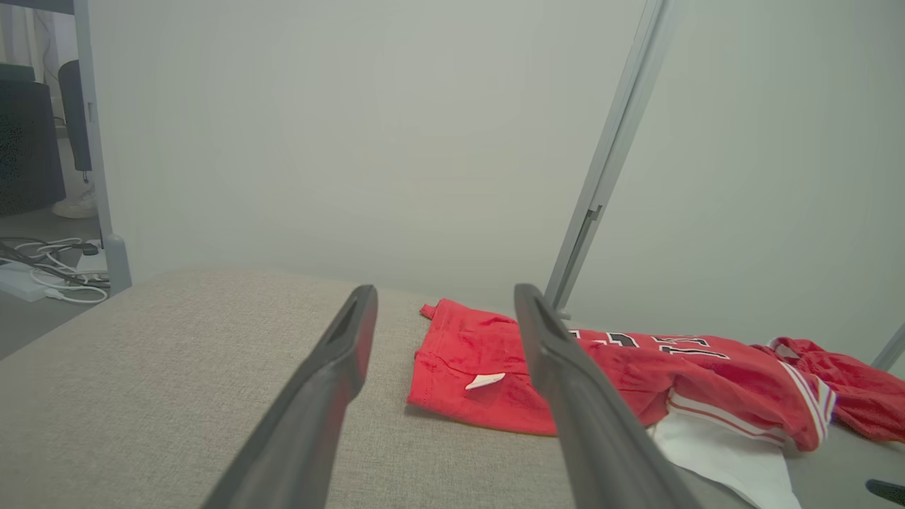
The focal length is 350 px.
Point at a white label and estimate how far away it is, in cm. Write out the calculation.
Position in the image: (482, 380)
Edge pixels: (470, 383), (504, 374)
Size in the image = sqrt((504 - 470)^2 + (383 - 374)^2) = 35 px
Real size: about 3.1 cm
Depth = focal length * real size / size in the image = 350 * 3.1 / 35 = 31.0 cm
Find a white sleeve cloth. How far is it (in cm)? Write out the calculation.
Position in the image: (733, 460)
Edge pixels: (660, 421), (791, 489)
Size in the image = sqrt((791 - 660)^2 + (489 - 421)^2) = 148 px
Real size: about 12.4 cm
Depth = focal length * real size / size in the image = 350 * 12.4 / 148 = 29.3 cm
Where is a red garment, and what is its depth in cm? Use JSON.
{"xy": [698, 375], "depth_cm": 28.3}
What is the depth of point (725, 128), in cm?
69.5
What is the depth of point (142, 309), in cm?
35.0
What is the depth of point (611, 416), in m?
0.06
